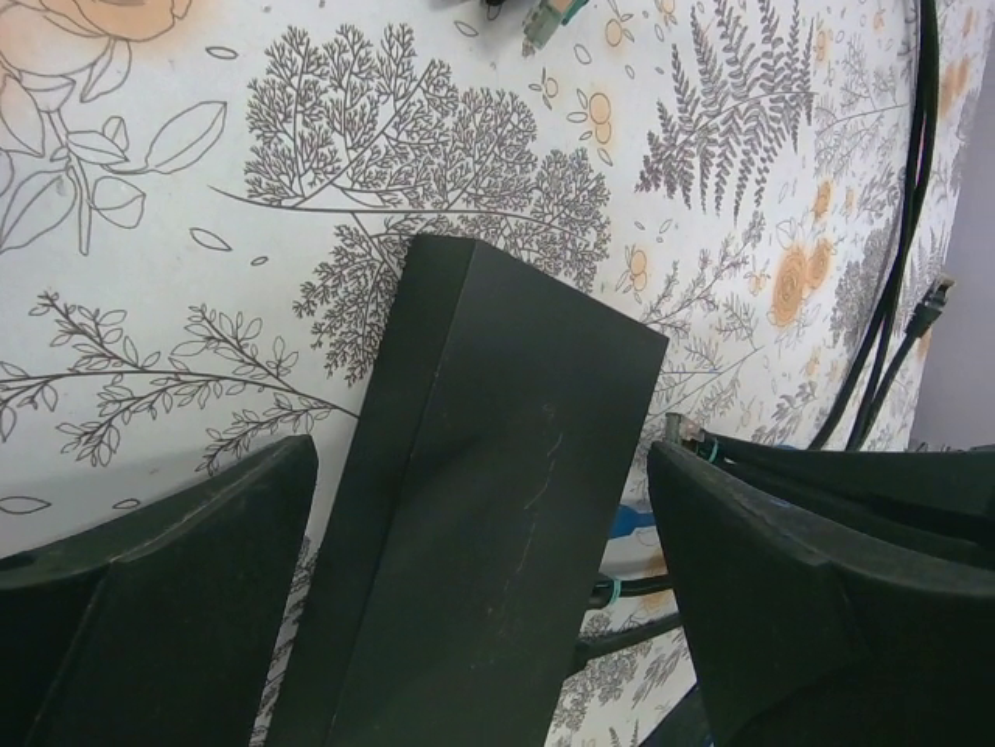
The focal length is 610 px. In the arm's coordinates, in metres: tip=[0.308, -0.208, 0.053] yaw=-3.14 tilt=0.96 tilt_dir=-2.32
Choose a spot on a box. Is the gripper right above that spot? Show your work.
Box: at (482, 514)
Where the gripper would land: (458, 445)
Error right in the image ≈ 0.009 m
Error up in the image ≈ -0.022 m
Image right, in the arm's axes = (cos(yaw), sin(yaw)) = (cos(-3.14), sin(-3.14)) = (-1.000, -0.002)
Image up, in the arm's axes = (-sin(yaw), cos(yaw)) = (0.002, -1.000)
Move = error right × image right + error up × image up = 0.009 × (-1.000, -0.002) + (-0.022) × (0.002, -1.000) = (-0.009, 0.022) m
New position = tip + move = (0.308, -0.208) + (-0.009, 0.022) = (0.299, -0.186) m
Distance to move = √((-0.009)² + 0.022²) = 0.024 m
Lined up (within 0.02 m)? 0.024 ≥ 0.02, so no
